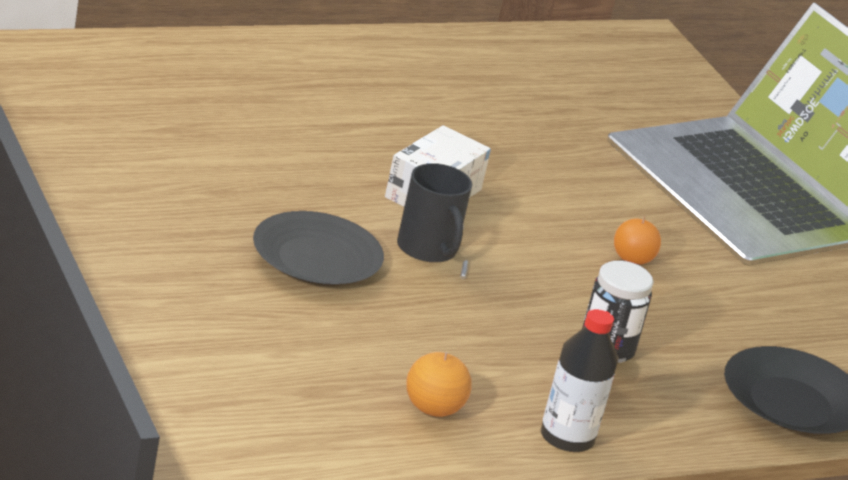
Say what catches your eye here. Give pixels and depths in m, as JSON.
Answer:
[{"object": "bottle", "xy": [581, 386], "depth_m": 2.771}, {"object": "mug", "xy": [434, 212], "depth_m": 3.072}]

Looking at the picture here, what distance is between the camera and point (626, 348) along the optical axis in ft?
9.775

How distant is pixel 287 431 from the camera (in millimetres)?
2749

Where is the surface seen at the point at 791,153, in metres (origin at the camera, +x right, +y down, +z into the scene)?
(0.526, -0.124, 3.494)

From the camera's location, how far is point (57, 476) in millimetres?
2759

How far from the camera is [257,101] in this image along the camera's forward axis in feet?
11.092

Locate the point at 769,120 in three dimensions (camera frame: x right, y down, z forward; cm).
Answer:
(50.1, -17.3, 353.8)

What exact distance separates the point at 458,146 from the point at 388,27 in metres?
0.460

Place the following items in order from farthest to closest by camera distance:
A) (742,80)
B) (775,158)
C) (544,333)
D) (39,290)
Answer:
(742,80) > (775,158) > (544,333) > (39,290)

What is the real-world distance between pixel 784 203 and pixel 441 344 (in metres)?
0.673

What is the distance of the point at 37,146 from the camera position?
10.393 feet

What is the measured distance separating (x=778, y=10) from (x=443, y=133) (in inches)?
111.71

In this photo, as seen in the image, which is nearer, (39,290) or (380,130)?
(39,290)

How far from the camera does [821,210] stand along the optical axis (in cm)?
339.7

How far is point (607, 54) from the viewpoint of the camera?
3713mm

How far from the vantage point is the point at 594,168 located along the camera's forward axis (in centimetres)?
340.2

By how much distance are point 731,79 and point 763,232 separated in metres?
2.300

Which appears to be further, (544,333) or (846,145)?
(846,145)
